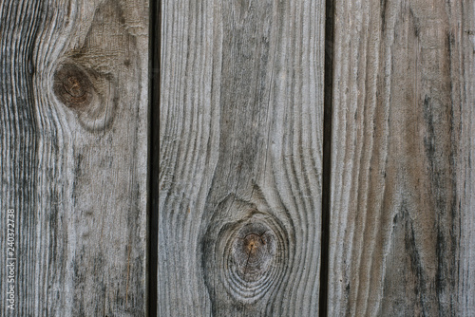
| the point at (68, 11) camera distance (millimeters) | 302 |
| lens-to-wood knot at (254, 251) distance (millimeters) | 300 |
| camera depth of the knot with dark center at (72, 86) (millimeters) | 301 |
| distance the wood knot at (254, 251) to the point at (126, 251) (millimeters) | 76 |
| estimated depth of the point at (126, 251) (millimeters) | 302 |
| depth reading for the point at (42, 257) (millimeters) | 303 |
